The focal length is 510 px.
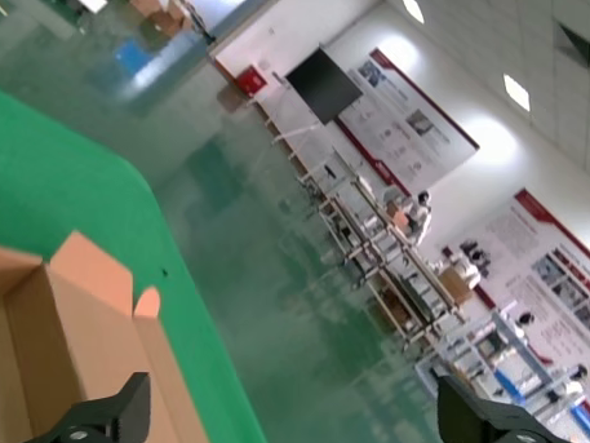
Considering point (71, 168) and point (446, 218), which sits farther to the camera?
point (446, 218)

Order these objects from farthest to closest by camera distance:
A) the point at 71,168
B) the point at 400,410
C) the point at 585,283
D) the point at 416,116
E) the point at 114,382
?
the point at 416,116, the point at 585,283, the point at 400,410, the point at 71,168, the point at 114,382

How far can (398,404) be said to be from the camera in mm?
3226

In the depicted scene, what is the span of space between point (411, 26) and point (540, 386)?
377.1 cm

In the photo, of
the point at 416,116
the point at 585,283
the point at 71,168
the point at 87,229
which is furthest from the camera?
the point at 416,116

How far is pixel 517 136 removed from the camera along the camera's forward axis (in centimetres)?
457.2

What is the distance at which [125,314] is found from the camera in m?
0.593

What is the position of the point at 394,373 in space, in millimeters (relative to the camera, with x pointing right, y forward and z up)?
(677, 3538, -1039)

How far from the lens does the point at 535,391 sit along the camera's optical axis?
3.628 metres

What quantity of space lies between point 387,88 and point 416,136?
0.663m

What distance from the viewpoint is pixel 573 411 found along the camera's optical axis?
11.332ft

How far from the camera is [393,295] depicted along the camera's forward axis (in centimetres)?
441.9

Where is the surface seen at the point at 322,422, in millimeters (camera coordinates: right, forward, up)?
(122, 2367, -920)

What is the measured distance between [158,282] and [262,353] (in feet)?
5.714

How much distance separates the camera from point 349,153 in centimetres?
511.3

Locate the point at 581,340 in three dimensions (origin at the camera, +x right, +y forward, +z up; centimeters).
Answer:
(208.8, 377.6, -86.4)

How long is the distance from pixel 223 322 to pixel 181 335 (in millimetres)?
1646

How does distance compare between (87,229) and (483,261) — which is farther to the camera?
(483,261)

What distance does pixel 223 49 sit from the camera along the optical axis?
18.013 ft

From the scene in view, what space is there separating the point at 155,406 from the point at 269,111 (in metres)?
5.209

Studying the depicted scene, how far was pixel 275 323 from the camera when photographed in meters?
2.684

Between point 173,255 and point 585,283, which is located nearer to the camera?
point 173,255

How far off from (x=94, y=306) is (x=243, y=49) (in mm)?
5391
